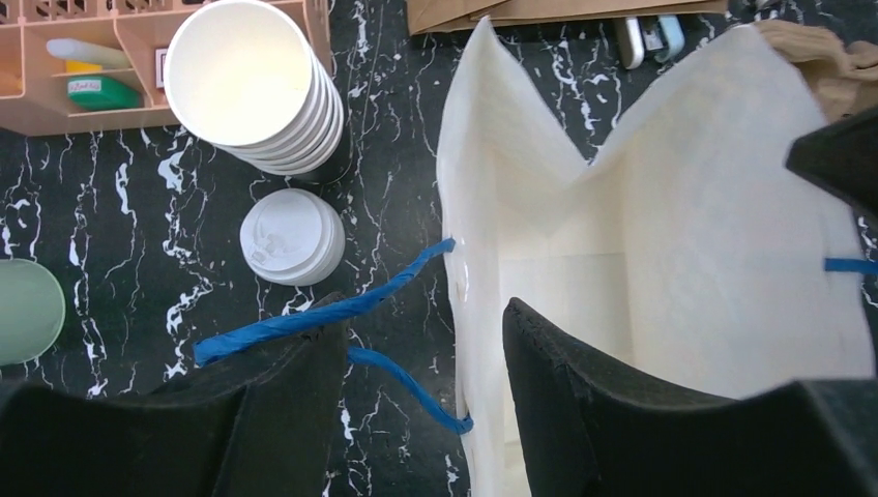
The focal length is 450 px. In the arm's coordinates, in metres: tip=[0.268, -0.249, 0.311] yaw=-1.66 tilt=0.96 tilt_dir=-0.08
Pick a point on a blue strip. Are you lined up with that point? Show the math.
Blue strip: at (860, 266)
Spot straight below the gripper: (431, 296)
Error right in the image ≈ 0.156 m
Error up in the image ≈ 0.014 m
Image right, in the arm's axes = (cos(yaw), sin(yaw)) = (cos(-1.66), sin(-1.66)) = (-0.089, -0.996)
Image up, in the arm's axes = (-sin(yaw), cos(yaw)) = (0.996, -0.089)
Move = error right * image right + error up * image up = 0.156 * (-0.089, -0.996) + 0.014 * (0.996, -0.089) = (0.000, -0.157) m
New position = tip + move = (0.268, -0.249) + (0.000, -0.157) = (0.268, -0.406) m
Distance to move = sqrt(0.000^2 + (-0.157)^2) = 0.157 m
Lined up (within 0.02 m)? 0.157 >= 0.02, so no
